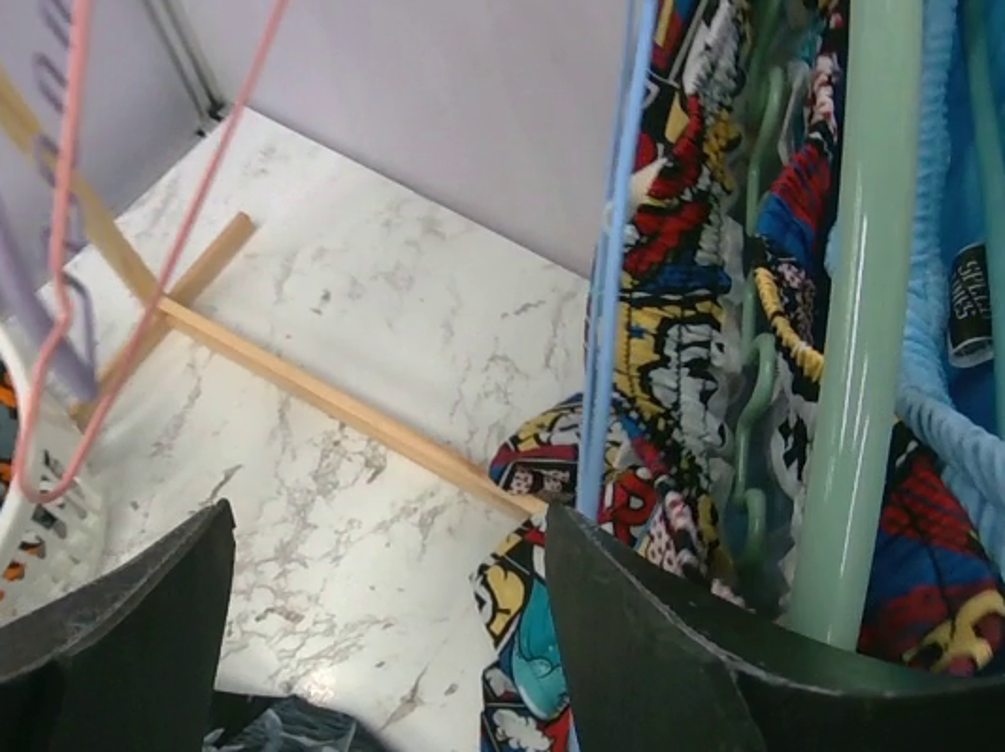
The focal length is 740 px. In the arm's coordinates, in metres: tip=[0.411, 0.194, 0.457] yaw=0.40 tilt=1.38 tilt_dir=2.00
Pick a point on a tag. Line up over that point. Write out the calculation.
Tag: pixel (970, 330)
Going straight down, the gripper lands at: (485, 745)
Error right in the image ≈ 0.161 m
Error up in the image ≈ 0.071 m
Image right, in the arm's axes = (cos(yaw), sin(yaw)) = (cos(0.40), sin(0.40)) = (0.921, 0.389)
Image up, in the arm's axes = (-sin(yaw), cos(yaw)) = (-0.389, 0.921)
Move = error right · image right + error up · image up = 0.161 · (0.921, 0.389) + 0.071 · (-0.389, 0.921) = (0.121, 0.128) m
New position = tip + move = (0.411, 0.194) + (0.121, 0.128) = (0.532, 0.322) m
Distance to move = √(0.121² + 0.128²) = 0.176 m
Lined up to begin with (within 0.02 m)? 0.176 ≥ 0.02, so no
